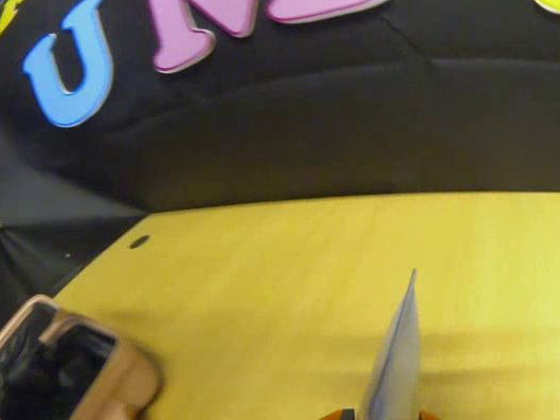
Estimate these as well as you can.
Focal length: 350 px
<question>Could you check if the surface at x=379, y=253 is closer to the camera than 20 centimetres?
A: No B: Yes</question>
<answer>A</answer>
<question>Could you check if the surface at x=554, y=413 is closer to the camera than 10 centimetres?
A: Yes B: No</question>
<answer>B</answer>
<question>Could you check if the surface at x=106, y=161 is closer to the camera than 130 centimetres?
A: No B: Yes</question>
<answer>B</answer>
